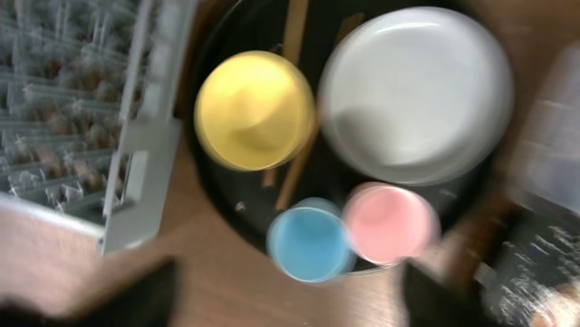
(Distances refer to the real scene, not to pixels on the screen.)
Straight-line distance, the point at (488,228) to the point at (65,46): 22.3 inches.
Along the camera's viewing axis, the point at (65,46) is 14.4 inches out.
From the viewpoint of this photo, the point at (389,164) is 13.8 inches away.
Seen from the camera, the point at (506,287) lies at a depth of 14.0 inches.
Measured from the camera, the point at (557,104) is 12.9 inches away.
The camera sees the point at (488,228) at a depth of 13.8 inches.
